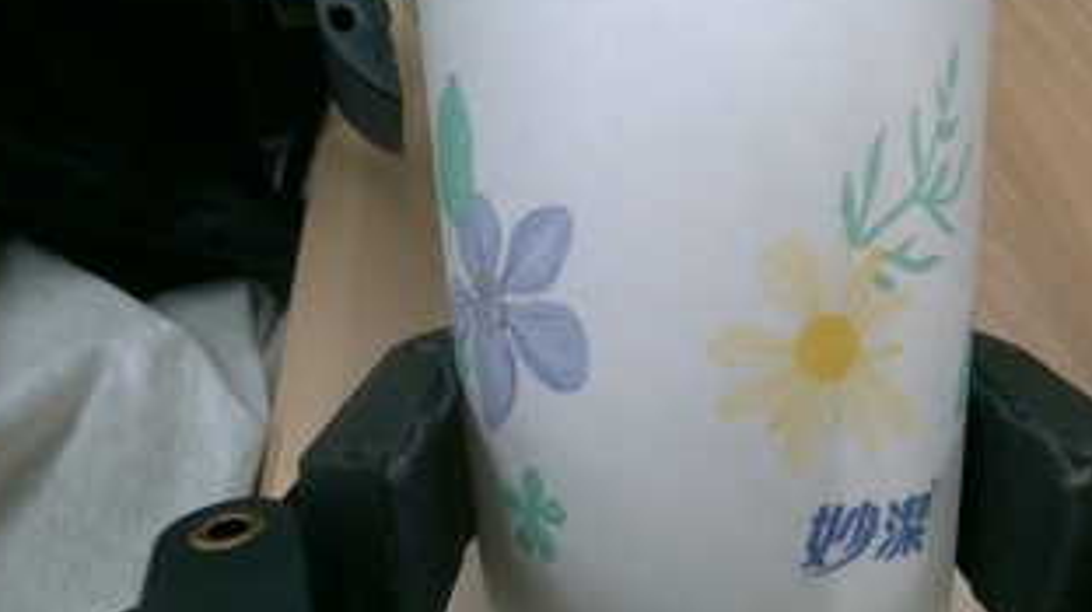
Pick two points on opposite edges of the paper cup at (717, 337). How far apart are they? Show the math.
Physical size ≈ 5.1 cm
Endpoints: (460, 337), (967, 337)
Apparent size = 967 - 460 = 507 px
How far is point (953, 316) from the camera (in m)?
0.074
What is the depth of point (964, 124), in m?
0.070
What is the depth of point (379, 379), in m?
0.083
